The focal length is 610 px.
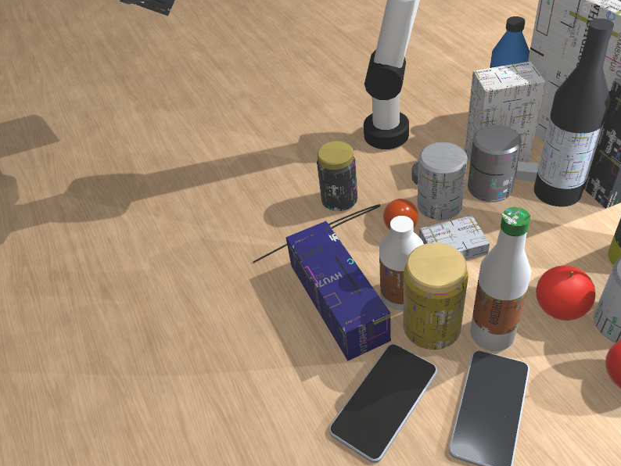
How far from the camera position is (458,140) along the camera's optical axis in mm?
1135

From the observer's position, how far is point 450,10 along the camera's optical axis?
1.469 m

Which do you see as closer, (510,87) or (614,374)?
(614,374)

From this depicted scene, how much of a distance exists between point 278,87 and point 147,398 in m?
0.746

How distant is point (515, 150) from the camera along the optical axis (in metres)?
0.940

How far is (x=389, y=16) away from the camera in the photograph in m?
0.963

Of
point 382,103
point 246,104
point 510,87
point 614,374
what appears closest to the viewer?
point 614,374

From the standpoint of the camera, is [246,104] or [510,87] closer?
[510,87]

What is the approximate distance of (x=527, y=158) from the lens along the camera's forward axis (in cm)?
106.3

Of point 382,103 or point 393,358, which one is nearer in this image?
point 393,358

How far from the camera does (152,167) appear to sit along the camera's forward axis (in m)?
1.173

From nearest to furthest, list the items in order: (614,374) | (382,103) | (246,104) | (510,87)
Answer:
1. (614,374)
2. (510,87)
3. (382,103)
4. (246,104)

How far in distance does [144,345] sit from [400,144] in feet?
1.901

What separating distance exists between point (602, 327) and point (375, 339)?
0.303m

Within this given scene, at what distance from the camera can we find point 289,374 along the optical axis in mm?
832

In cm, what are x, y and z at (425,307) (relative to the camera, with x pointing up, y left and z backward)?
(-9.4, -14.4, -76.5)

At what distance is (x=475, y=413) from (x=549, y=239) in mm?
332

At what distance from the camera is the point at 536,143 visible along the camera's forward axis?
3.630 feet

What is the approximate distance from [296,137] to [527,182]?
17.32 inches

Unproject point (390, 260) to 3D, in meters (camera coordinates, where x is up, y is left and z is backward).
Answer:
(-0.037, -0.107, -0.814)

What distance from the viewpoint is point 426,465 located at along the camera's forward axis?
72.9 cm

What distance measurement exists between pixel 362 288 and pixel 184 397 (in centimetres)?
28.4

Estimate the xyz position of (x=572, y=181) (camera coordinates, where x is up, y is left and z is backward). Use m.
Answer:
(0.080, -0.411, -0.953)
